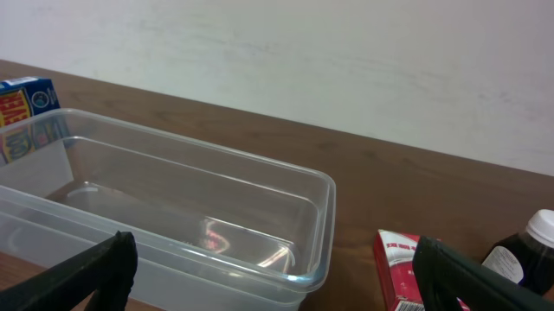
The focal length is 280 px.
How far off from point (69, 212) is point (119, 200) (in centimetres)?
13.7

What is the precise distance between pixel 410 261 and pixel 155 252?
242mm

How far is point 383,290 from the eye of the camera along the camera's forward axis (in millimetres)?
290

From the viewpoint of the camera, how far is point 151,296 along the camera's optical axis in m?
0.24

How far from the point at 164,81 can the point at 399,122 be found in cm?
51.4

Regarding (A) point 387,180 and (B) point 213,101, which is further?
(B) point 213,101

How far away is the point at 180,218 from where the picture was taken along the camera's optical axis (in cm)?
33.3

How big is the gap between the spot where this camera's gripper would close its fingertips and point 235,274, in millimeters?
108

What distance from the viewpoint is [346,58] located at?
532mm

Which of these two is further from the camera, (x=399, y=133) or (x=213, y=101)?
(x=213, y=101)

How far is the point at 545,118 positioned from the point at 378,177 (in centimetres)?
34.9

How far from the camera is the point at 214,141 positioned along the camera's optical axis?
19.61 inches

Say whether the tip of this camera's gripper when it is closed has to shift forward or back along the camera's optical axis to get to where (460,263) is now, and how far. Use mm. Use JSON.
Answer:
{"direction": "back", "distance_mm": 21}

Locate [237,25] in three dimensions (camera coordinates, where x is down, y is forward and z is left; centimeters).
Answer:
(-24.9, 54.0, 7.1)

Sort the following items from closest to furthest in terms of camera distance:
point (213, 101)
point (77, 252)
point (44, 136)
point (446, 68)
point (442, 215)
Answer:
point (77, 252), point (44, 136), point (442, 215), point (446, 68), point (213, 101)

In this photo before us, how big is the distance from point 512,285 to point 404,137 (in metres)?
0.57

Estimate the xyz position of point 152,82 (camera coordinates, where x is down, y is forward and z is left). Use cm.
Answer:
(-16.3, 63.5, 27.6)

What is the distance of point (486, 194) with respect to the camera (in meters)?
0.48

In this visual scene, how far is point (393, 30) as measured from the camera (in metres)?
0.49

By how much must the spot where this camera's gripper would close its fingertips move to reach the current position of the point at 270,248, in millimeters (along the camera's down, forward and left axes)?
(70, 218, 4)

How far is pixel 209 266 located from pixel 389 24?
1.625 feet

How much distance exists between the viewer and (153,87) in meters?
0.64

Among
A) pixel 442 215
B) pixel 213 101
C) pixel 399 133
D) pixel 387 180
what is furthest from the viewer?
pixel 213 101

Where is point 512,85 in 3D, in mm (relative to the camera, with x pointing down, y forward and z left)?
(-125, 503, -431)

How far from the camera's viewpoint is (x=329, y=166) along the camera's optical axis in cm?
48.4

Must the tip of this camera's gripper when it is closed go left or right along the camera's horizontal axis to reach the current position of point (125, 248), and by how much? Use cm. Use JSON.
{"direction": "left", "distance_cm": 4.7}

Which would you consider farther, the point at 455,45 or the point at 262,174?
the point at 455,45
